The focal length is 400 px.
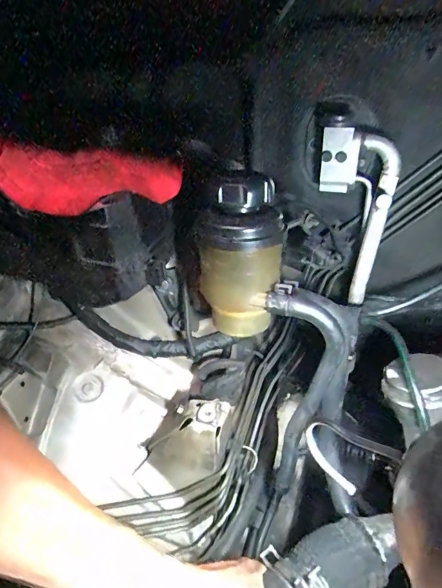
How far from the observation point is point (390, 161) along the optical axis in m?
0.447

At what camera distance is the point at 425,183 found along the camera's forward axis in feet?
1.614

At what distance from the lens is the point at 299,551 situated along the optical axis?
1.241 feet

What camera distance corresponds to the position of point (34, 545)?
28.7 cm

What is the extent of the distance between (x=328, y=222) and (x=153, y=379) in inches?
12.63

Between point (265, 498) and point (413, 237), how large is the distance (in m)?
0.392

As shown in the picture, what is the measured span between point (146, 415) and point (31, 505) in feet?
0.651

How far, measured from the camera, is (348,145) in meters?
0.447

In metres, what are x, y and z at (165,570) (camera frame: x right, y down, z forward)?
(-0.047, 0.235, 0.339)

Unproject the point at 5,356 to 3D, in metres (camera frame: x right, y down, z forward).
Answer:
(-0.258, 0.075, 0.479)

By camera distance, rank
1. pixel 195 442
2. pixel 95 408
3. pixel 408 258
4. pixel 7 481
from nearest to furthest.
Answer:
pixel 7 481, pixel 195 442, pixel 95 408, pixel 408 258

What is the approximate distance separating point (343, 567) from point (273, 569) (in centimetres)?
6.4

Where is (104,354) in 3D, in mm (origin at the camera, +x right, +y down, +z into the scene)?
(-148, 76, 505)

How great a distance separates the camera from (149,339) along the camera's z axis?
0.512 metres

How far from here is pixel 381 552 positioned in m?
0.374

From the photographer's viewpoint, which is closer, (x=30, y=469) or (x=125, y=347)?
(x=30, y=469)

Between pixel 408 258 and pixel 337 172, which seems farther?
pixel 408 258

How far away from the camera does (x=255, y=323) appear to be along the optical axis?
0.397m

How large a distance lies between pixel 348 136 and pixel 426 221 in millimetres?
157

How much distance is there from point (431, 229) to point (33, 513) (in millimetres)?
519

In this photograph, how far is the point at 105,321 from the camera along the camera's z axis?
1.673 feet

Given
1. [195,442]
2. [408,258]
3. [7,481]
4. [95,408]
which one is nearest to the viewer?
[7,481]

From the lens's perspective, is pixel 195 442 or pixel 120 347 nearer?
pixel 195 442
